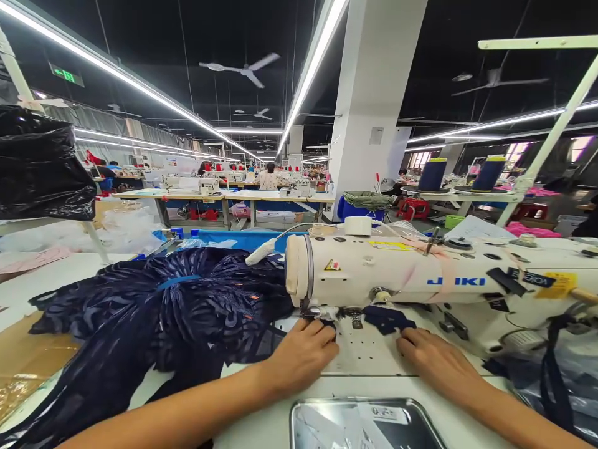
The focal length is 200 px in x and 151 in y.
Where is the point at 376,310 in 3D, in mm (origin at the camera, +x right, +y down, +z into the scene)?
(160, 238, 428)

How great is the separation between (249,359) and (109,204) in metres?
1.17

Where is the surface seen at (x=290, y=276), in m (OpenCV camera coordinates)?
(-0.011, 0.087, 0.250)

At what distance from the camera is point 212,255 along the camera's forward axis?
48.5 centimetres

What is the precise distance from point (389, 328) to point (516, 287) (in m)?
0.23

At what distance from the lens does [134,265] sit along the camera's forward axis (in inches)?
15.57

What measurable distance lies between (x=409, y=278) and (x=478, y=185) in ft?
1.83

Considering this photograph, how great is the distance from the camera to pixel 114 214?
65.4cm

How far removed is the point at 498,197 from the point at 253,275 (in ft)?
2.31

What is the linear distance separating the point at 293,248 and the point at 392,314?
1.085ft

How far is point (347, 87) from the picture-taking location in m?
2.37

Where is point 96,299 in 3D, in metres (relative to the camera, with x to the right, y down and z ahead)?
(-0.345, 0.168, 0.305)

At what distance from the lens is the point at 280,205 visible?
250.3 centimetres

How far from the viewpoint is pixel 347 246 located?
27.2 cm

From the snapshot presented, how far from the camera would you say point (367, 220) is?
0.32 m

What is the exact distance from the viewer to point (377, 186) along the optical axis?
3066 millimetres

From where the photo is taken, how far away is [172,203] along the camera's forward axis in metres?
2.26
